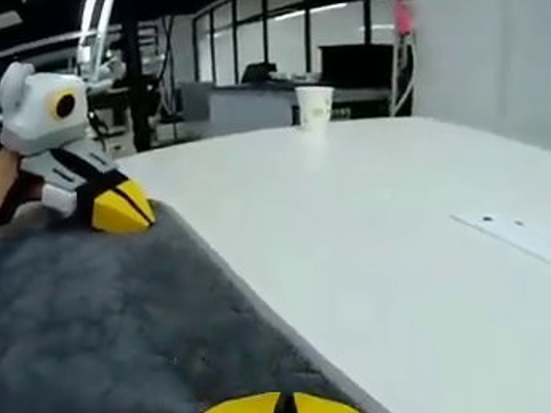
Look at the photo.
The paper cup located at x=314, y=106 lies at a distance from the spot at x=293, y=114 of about 1.545 m.
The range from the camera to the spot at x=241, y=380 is 0.122 m.
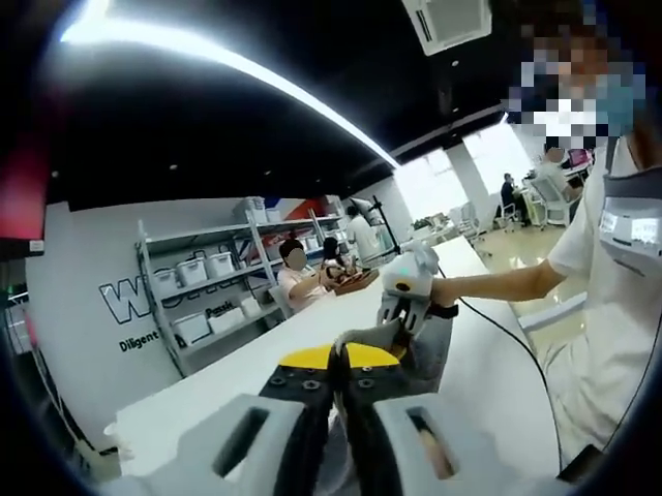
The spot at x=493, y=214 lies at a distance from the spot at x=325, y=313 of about 6.007 m.
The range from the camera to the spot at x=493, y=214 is 4.900 m.
